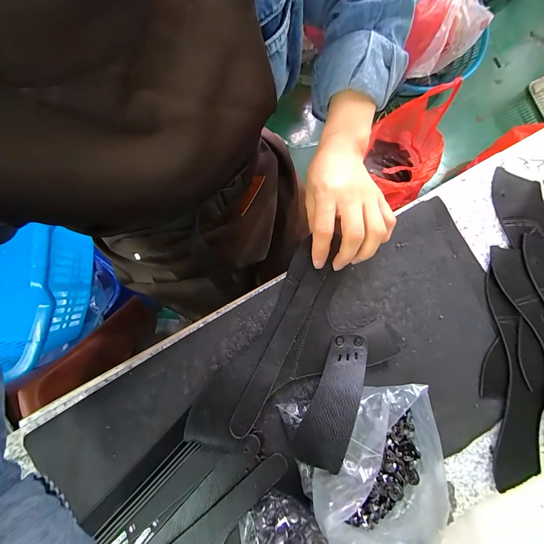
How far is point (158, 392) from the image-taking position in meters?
0.247

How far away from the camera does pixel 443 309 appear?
26.2 cm

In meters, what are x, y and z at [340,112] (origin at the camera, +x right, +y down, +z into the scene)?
(0.069, -0.159, 0.253)

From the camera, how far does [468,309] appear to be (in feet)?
0.865

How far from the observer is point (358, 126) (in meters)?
0.252

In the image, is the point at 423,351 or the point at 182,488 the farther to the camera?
the point at 423,351

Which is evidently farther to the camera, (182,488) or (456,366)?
(456,366)

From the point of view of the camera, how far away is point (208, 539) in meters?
0.215

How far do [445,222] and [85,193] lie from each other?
0.334 m

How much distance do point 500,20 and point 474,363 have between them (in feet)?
6.249

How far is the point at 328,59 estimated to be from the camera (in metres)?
0.263

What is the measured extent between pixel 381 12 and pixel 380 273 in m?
0.241

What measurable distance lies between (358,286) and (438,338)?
96 mm

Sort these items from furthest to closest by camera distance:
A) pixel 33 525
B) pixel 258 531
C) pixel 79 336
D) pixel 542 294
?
pixel 79 336
pixel 542 294
pixel 258 531
pixel 33 525

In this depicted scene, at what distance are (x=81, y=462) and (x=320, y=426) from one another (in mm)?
221

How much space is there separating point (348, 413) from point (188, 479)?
0.154 m

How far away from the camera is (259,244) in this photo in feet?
1.240

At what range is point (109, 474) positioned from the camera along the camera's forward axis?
9.21 inches

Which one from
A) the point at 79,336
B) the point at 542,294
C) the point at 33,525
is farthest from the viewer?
the point at 79,336

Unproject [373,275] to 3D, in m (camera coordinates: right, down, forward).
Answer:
(0.105, 0.004, 0.263)

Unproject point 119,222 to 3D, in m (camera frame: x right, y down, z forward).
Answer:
(-0.154, -0.050, 0.258)

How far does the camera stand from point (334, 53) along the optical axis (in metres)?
0.253
